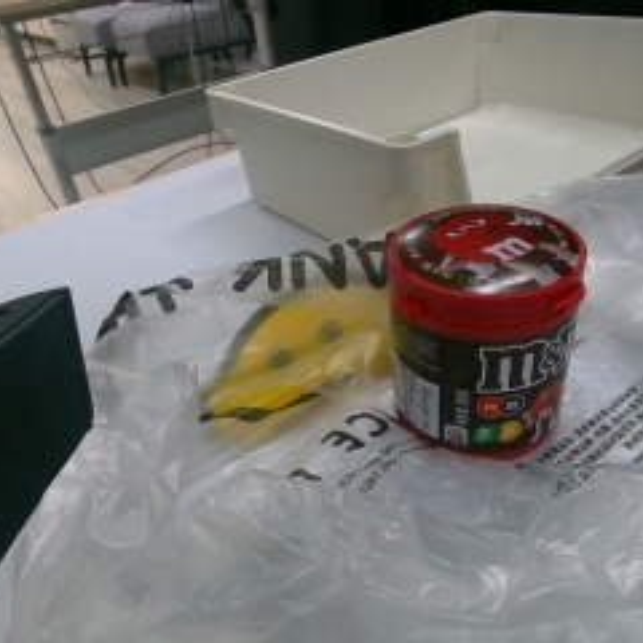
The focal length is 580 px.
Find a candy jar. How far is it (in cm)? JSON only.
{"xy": [488, 328], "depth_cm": 17.6}
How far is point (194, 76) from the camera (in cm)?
261.3
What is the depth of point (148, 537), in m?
0.159
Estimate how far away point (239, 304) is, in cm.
24.6
